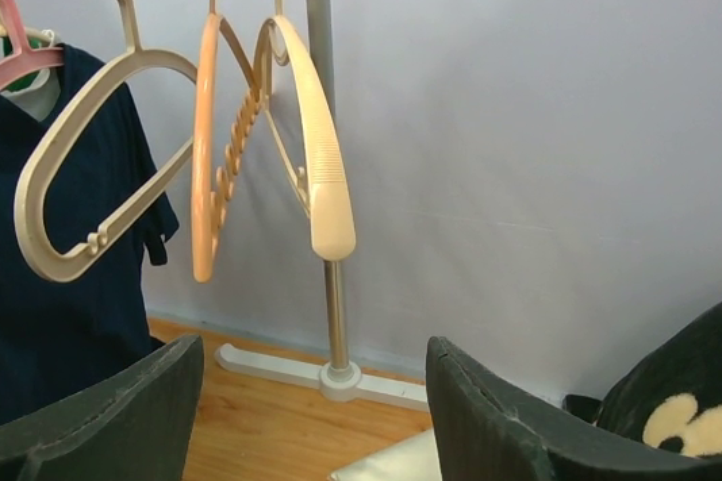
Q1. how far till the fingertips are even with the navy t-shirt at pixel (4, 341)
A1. about 11.4cm

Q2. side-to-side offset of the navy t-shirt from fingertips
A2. left 21.6cm

